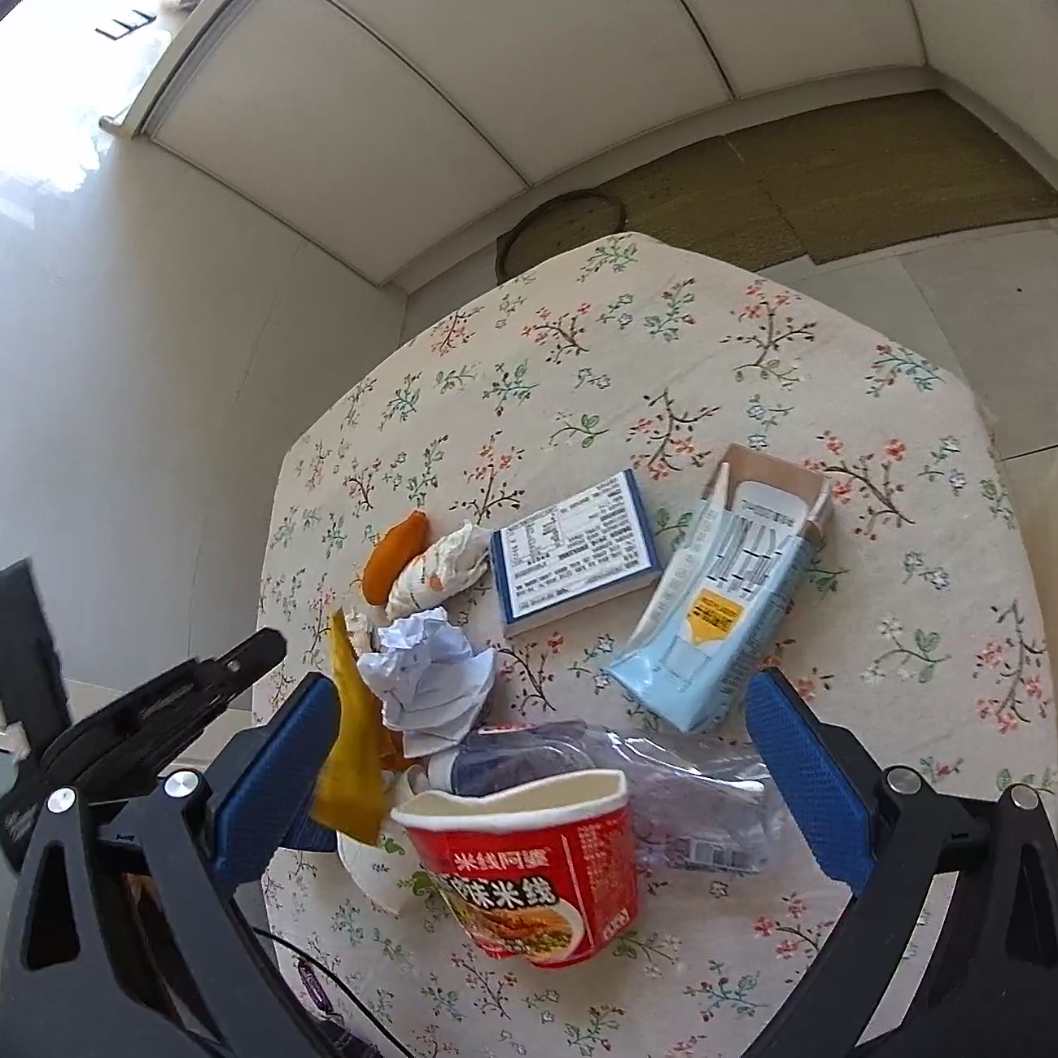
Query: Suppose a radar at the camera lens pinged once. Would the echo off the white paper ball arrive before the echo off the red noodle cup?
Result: no
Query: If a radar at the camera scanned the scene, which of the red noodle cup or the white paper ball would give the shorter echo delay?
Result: the red noodle cup
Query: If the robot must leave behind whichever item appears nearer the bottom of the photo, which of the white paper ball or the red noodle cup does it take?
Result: the white paper ball
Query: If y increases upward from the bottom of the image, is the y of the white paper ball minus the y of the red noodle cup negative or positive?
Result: positive
